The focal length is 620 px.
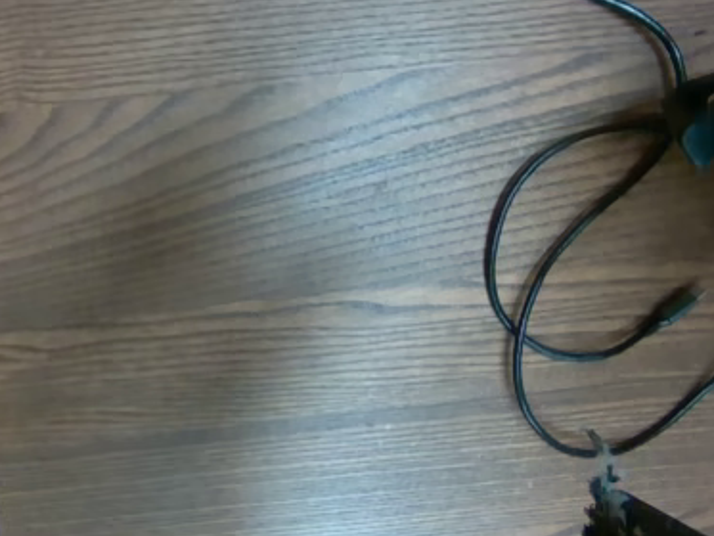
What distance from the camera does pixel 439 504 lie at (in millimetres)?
386

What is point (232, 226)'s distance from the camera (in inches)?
13.75

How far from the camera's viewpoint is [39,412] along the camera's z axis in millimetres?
346

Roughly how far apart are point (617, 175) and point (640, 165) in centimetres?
1.4

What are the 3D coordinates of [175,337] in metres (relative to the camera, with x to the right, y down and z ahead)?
(-0.106, 0.041, 0.352)

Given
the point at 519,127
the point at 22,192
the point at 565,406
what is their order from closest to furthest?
the point at 22,192
the point at 519,127
the point at 565,406

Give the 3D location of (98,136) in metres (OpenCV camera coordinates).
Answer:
(-0.143, -0.072, 0.334)

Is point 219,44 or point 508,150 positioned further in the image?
point 508,150

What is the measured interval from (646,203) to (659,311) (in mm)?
65

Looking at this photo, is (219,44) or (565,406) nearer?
(219,44)

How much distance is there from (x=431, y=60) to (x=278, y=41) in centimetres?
8.5

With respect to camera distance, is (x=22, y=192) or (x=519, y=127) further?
(x=519, y=127)

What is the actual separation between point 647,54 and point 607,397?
0.656 ft

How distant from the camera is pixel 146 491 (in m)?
0.361

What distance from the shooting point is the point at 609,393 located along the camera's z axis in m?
0.391

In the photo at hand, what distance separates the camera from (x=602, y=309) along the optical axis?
1.258 ft

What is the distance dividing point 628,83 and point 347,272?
7.51 inches

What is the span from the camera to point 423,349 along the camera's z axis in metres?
0.373

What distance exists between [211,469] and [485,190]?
0.756ft

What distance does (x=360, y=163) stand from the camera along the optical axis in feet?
1.163

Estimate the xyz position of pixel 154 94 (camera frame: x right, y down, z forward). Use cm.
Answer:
(-11.1, -9.5, 33.5)

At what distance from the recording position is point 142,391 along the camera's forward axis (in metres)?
0.353

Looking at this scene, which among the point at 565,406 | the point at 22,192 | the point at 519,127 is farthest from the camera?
the point at 565,406
